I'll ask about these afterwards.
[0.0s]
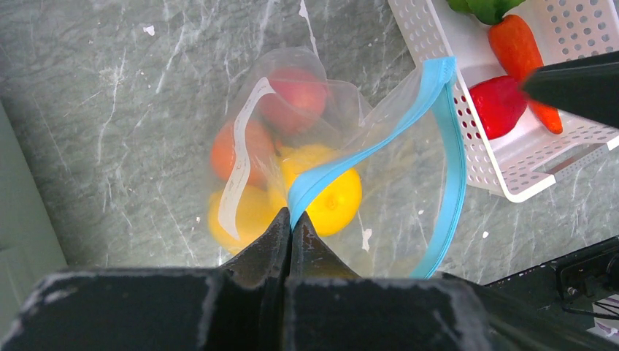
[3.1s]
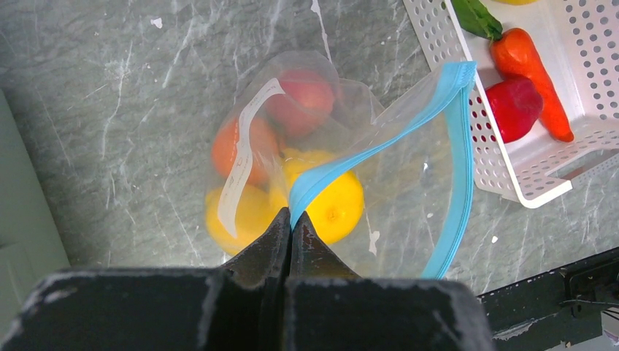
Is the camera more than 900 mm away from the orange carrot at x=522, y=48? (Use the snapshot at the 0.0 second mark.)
no
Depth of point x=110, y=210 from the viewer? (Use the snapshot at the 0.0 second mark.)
359 mm
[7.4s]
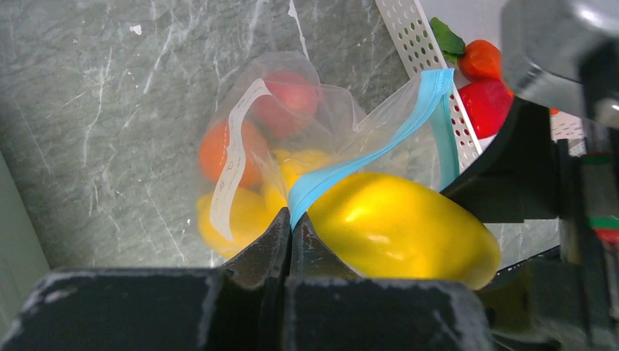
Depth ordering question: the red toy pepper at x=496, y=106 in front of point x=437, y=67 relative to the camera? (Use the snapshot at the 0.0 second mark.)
no
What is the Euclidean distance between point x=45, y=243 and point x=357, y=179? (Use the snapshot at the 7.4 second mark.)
362 mm
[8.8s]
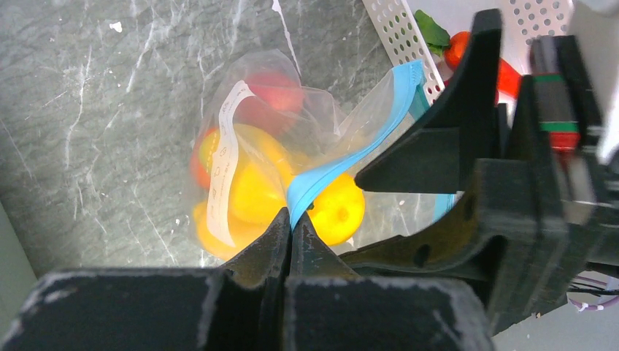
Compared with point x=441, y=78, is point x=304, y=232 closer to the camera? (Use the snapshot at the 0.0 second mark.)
yes
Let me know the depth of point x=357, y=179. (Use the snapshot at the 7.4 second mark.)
171 mm
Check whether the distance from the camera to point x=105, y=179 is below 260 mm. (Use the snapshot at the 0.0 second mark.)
no
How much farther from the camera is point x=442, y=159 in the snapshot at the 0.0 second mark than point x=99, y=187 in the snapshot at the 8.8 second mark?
80 mm
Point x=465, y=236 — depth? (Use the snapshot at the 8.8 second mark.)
87 mm
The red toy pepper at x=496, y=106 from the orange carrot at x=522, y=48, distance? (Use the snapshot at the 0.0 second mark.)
98 mm
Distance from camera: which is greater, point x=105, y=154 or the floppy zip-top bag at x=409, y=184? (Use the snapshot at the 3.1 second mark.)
the floppy zip-top bag at x=409, y=184
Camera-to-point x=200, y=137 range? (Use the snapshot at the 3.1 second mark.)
359 mm
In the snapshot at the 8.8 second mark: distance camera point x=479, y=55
130 mm
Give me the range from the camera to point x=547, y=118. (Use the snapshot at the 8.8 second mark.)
87 mm
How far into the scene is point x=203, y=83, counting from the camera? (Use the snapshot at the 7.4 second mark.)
363 mm
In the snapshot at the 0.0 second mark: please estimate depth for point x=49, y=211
349 mm
